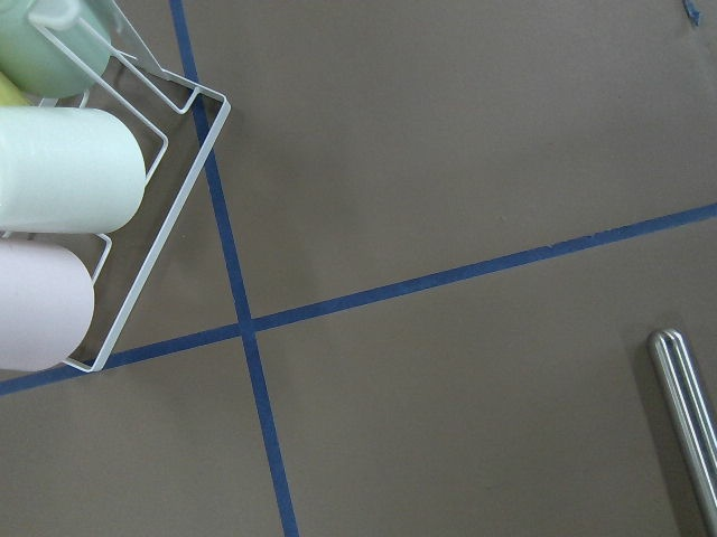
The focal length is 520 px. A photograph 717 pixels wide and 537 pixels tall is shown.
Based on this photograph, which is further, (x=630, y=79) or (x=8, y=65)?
(x=630, y=79)

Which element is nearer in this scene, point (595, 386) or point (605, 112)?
point (595, 386)

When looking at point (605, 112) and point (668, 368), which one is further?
point (605, 112)

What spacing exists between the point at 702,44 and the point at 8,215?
1.629 feet

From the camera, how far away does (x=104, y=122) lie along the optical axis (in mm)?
295

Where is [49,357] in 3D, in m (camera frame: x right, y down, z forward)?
(-0.171, 0.048, 0.288)

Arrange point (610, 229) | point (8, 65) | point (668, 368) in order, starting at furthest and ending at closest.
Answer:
point (610, 229), point (668, 368), point (8, 65)

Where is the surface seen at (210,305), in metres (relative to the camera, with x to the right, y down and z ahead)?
(-0.111, 0.026, 0.387)

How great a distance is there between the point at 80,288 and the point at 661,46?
1.500 feet

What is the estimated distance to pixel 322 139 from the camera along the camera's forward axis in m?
0.40

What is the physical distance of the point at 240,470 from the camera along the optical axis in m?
0.37

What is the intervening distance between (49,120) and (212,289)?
161 millimetres

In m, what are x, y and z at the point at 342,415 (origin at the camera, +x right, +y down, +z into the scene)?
(-0.012, 0.104, 0.375)

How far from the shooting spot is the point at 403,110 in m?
0.41

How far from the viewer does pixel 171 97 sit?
16.10 inches

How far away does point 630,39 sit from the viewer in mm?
414

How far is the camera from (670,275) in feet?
1.27

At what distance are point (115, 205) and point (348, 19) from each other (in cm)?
24.3

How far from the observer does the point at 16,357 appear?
10.69 inches

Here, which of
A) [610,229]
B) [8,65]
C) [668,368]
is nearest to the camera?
[8,65]

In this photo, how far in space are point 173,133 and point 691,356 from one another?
423 mm

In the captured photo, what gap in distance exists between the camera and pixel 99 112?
30.3 centimetres

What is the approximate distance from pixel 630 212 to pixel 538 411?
0.17m
